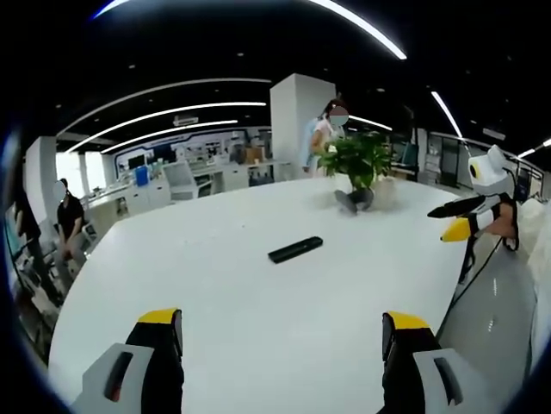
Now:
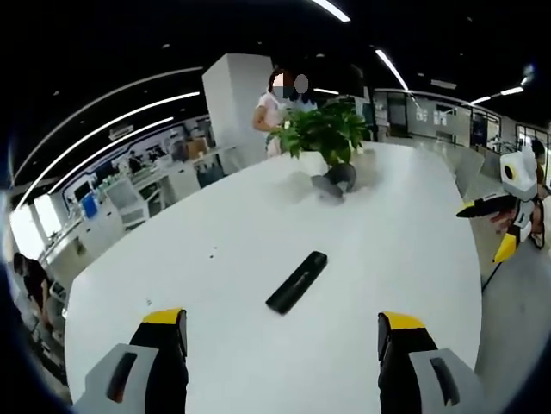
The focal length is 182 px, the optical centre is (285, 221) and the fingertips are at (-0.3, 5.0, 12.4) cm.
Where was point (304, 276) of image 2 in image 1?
[302, 247]
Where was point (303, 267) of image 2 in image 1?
[304, 243]
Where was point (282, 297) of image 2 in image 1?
[280, 255]
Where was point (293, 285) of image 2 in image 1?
[291, 249]
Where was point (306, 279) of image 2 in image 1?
[302, 249]
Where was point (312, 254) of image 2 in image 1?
[313, 237]
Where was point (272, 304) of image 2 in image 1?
[271, 255]
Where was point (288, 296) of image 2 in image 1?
[285, 254]
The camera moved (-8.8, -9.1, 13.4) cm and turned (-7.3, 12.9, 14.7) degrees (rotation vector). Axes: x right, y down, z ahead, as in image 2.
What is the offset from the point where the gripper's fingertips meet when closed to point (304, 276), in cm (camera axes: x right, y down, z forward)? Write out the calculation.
Match in image 1: (302, 247)
Lens distortion: small
Corrected for the turn = (302, 247) rotated by (7.3, -12.9, -14.7) degrees = (264, 224)
Shift in y = 224 - 276 = -52 px
Pixels from centre = 224 - 221 = 3 px
Depth = (focal length × move down - pixels from centre × move ahead) / shift = (182 × (-9.1) - 3 × 13.4) / (-52) = (-1656.2 - 40.2) / (-52) = -1696.4 / (-52) = 32.6 cm
Right of the camera ≈ 3.6 cm
Down from the camera ≈ 10.1 cm
From the fingertips = (right, down, depth) - fingertips = (3.6, 10.1, 32.6) - (-0.3, 5.0, 12.4) = (3.9, 5.1, 20.2) cm
Would the fingertips close on that exact spot? no
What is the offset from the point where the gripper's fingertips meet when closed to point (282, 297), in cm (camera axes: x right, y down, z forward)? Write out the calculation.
Match in image 1: (280, 255)
Lens distortion: too large to triangulate
Estimated depth ≈ 28.6 cm
Right of the camera ≈ -0.4 cm
Down from the camera ≈ 12.7 cm
From the fingertips = (right, down, depth) - fingertips = (-0.4, 12.7, 28.6) - (-0.3, 5.0, 12.4) = (-0.1, 7.7, 16.2) cm
Would the fingertips close on that exact spot? no
